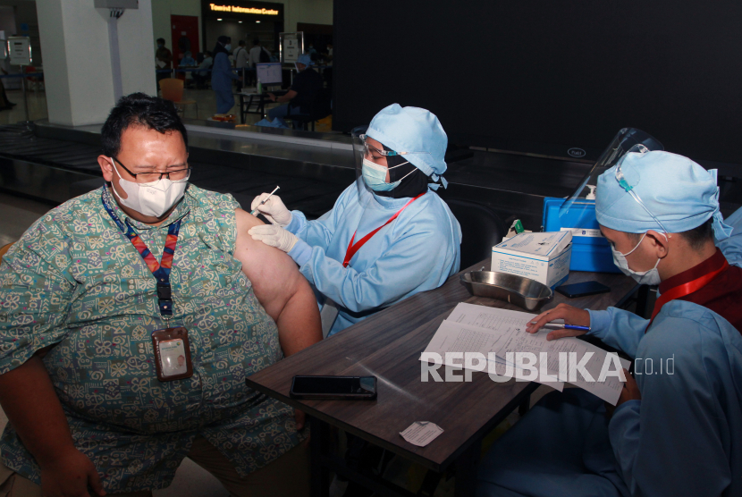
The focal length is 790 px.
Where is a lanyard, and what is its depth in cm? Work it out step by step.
Location: (150, 257)
Endpoints: (104, 192), (172, 315)
Size in pixels = √((172 − 104)² + (315 − 192)²) = 141 px
True size ≈ 26.7 cm
Distance = focal length × true size / size in pixels = 790 × 26.7 / 141 = 149.6 cm
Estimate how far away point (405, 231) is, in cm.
178.9
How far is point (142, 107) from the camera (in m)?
1.50
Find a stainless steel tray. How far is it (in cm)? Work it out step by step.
Location: (508, 289)
Endpoints: (461, 278), (552, 298)
Size in pixels = √((552 − 461)² + (298 − 278)²) = 93 px
True size ≈ 20.5 cm
Distance = focal length × true size / size in pixels = 790 × 20.5 / 93 = 174.1 cm
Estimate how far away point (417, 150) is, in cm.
181.2
